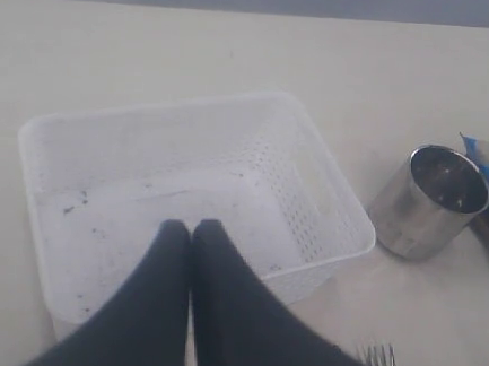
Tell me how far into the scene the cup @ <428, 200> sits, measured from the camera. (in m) Estimated at 0.429 m.
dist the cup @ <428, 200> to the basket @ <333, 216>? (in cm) Straight line: 7.4 cm.
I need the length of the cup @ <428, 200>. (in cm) Around 10.1 cm, longest side.
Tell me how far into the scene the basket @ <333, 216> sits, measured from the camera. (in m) I'd say 0.424 m.
